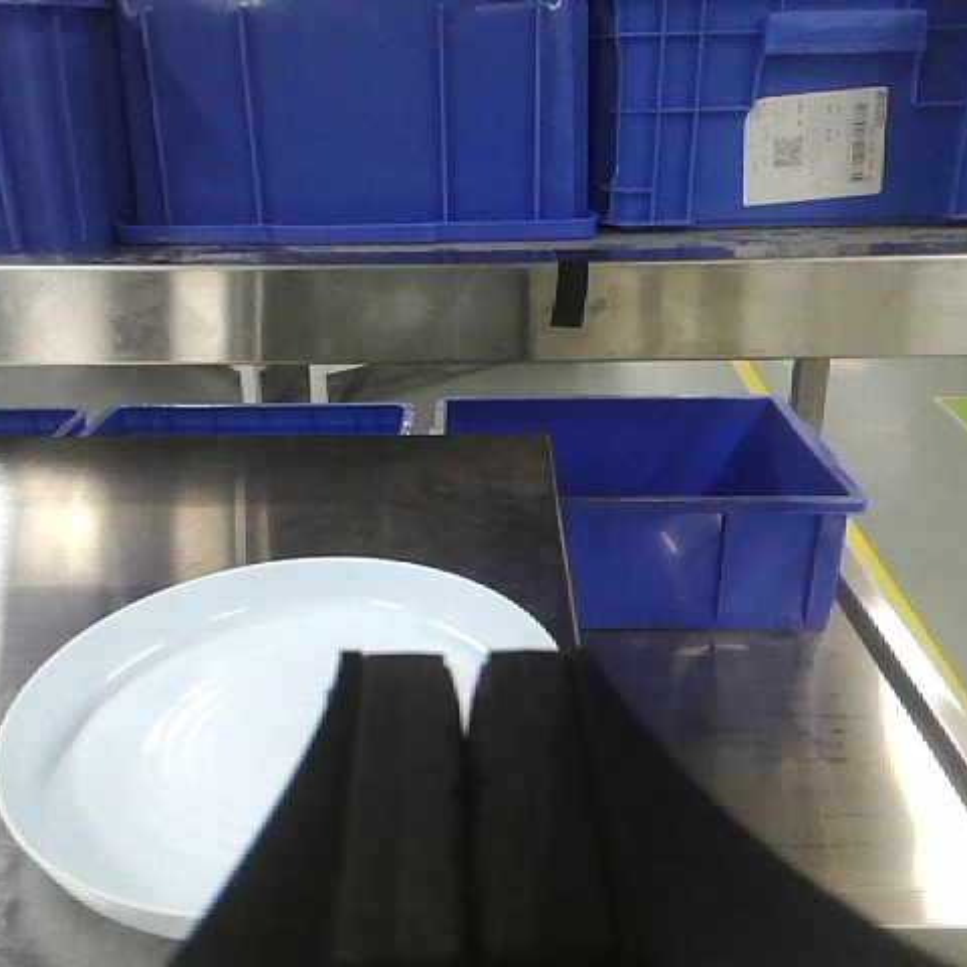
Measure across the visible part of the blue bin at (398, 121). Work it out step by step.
Physical span: about 33.0 cm
Endpoints: (129, 121), (587, 121)
Apparent span = 587 - 129 = 458 px
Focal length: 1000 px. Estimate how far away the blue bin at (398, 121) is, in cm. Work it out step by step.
Distance = focal length * physical span / apparent span = 1000 * 33.0 / 458 = 72.1 cm
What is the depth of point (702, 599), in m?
1.197
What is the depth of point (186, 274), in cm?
57.9
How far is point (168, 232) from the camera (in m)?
0.738
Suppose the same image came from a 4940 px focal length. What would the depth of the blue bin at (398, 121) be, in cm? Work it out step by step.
Distance = focal length * physical span / apparent span = 4940 * 33.0 / 458 = 355.9 cm
